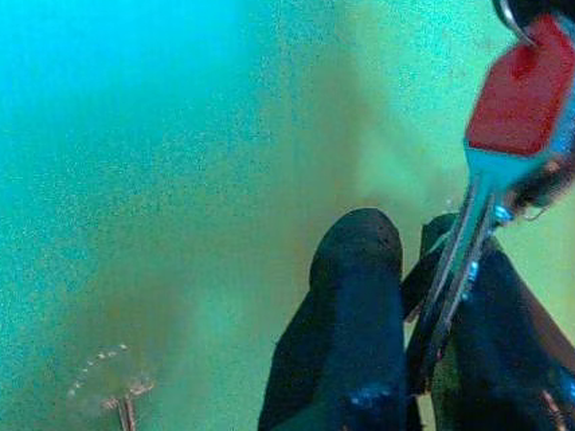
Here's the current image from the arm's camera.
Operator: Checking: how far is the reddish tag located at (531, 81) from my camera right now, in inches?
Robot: 3.0 inches
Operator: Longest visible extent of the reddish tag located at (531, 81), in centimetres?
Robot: 1.9 centimetres
